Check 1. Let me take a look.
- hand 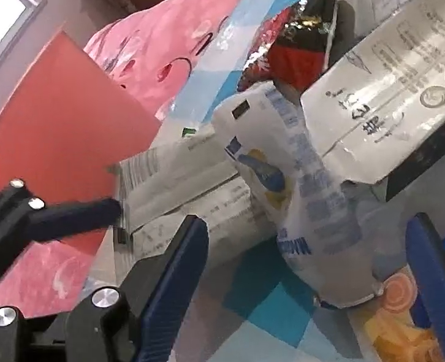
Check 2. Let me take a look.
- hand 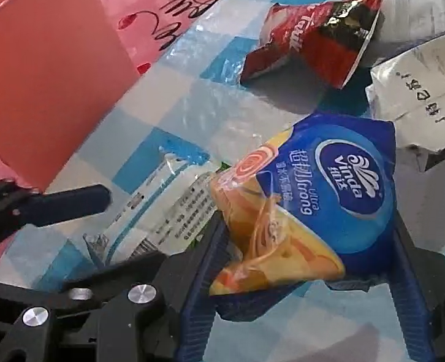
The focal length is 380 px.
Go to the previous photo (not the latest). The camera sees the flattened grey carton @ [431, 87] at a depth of 12.6 centimetres.
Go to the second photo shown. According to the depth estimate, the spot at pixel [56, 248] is 26.5 centimetres from the camera.
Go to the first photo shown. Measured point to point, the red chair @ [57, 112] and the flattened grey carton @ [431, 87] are 29.8 centimetres apart.
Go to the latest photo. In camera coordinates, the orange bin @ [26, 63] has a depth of 26.7 centimetres.
